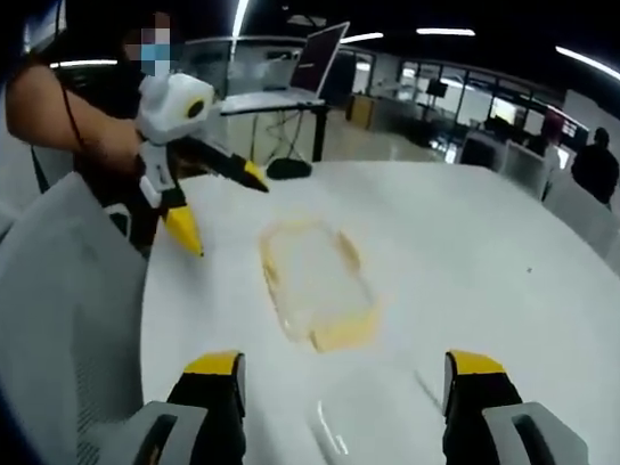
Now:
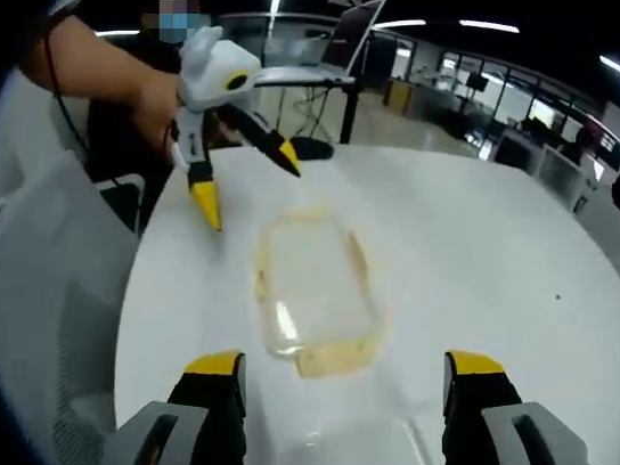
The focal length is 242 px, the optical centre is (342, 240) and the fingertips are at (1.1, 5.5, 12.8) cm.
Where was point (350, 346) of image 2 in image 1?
[353, 324]
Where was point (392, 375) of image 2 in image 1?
[393, 344]
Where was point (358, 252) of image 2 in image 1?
[349, 249]
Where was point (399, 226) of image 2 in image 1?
[380, 226]
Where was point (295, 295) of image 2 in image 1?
[300, 287]
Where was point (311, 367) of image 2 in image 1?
[324, 342]
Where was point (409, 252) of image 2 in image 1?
[392, 246]
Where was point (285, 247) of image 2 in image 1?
[285, 250]
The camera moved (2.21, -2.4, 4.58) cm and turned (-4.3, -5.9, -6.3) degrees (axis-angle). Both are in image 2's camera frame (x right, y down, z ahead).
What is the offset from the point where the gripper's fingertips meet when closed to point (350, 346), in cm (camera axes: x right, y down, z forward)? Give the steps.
In image 1: (353, 324)
Lens distortion: too large to triangulate
Depth ≈ 19.8 cm
Right of the camera ≈ 0.8 cm
Down from the camera ≈ 9.3 cm
Offset = (right, down, depth) − fingertips = (0.8, 9.3, 19.8) − (1.1, 5.5, 12.8) = (-0.3, 3.8, 7.0) cm
Between the fingers? no
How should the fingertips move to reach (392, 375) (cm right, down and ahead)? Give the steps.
In image 1: (393, 344)
Lens distortion: too large to triangulate
Depth ≈ 18.3 cm
Right of the camera ≈ 4.4 cm
Down from the camera ≈ 11.7 cm
Offset = (right, down, depth) − fingertips = (4.4, 11.7, 18.3) − (1.1, 5.5, 12.8) = (3.3, 6.2, 5.5) cm
Between the fingers? no
